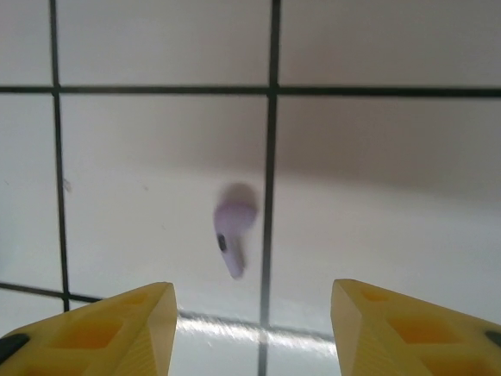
Distance from the jaw tips to the loose lavender earbud at 233,240 along the approach axis, in centimeters? about 4.8 centimeters
aligned with the loose lavender earbud at 233,240 within 4 centimeters? Return a boolean. true
